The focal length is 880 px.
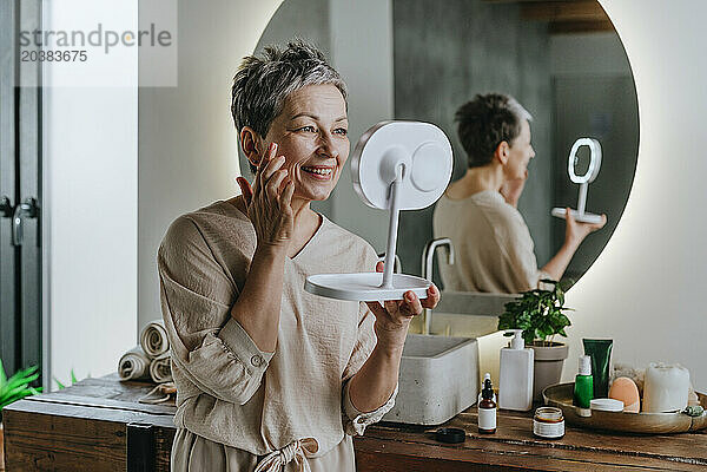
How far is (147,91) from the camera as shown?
2.77 metres

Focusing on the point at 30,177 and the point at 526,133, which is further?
the point at 30,177

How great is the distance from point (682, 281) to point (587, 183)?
329mm

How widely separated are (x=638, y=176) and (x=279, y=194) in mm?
1144

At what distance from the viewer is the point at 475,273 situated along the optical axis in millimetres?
2350

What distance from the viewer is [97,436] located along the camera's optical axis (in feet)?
6.89

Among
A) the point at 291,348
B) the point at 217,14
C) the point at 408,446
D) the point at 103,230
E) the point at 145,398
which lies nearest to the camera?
the point at 291,348

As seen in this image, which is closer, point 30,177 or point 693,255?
point 693,255

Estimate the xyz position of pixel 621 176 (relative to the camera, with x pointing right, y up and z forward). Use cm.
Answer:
(66, 15, 217)

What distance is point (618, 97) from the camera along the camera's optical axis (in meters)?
2.17

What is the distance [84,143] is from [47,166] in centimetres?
20

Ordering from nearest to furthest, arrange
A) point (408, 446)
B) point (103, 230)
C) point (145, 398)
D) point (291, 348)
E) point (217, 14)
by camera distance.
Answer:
point (291, 348) < point (408, 446) < point (145, 398) < point (217, 14) < point (103, 230)

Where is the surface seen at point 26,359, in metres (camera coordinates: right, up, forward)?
(-1.24, -0.47, 3.34)

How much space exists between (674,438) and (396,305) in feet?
2.68

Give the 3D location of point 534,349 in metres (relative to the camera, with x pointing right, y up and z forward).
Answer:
(0.44, -0.28, 2.14)

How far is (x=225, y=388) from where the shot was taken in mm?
1453

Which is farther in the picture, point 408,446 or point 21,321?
point 21,321

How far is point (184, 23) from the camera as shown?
8.91ft

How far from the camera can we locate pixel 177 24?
2730 millimetres

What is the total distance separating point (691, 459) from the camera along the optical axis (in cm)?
173

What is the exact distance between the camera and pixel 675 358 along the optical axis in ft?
7.11

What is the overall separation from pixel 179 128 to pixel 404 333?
1.47 meters

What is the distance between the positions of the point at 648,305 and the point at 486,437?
59 cm
